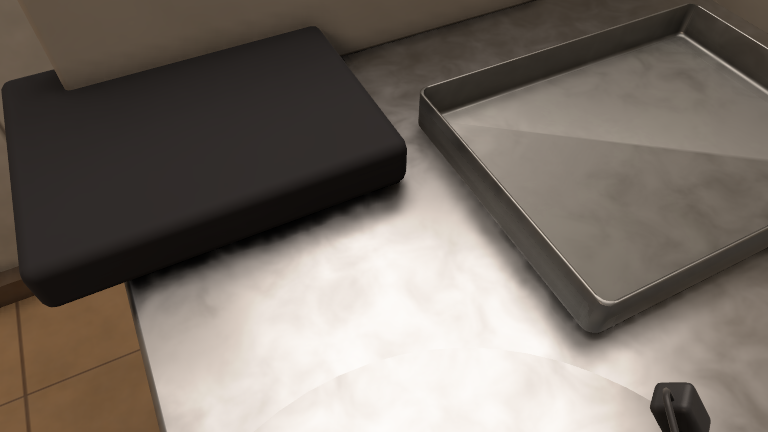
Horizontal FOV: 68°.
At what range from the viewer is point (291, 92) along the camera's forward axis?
2.436 ft

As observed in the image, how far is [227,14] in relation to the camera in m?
0.772

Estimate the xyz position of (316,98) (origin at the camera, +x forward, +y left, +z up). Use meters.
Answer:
(0.734, 0.087, 0.152)

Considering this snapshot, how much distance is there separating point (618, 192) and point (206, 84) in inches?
21.66

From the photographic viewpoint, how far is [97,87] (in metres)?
0.751

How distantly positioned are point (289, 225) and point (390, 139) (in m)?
0.160

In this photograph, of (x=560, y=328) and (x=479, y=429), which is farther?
(x=560, y=328)

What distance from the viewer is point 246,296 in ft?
2.050

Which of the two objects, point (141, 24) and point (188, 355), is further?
point (141, 24)

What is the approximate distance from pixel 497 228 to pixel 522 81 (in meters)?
0.276

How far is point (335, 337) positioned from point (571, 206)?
33.0 cm

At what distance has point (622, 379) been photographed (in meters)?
0.561

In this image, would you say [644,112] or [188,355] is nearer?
[188,355]

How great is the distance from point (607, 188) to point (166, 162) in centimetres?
53.8

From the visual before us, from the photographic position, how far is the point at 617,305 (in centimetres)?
54.9

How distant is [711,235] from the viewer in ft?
2.192

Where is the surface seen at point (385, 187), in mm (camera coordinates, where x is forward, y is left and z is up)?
(728, -2, 36)

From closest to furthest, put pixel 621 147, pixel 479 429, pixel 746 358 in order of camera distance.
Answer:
1. pixel 479 429
2. pixel 746 358
3. pixel 621 147

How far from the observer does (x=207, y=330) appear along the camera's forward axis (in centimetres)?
59.8

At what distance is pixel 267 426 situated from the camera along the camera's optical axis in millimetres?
511

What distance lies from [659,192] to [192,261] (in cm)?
57.4

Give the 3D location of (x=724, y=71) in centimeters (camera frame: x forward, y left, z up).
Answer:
(87.2, -52.2, 22.2)

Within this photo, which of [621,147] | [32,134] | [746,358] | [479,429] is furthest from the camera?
[621,147]
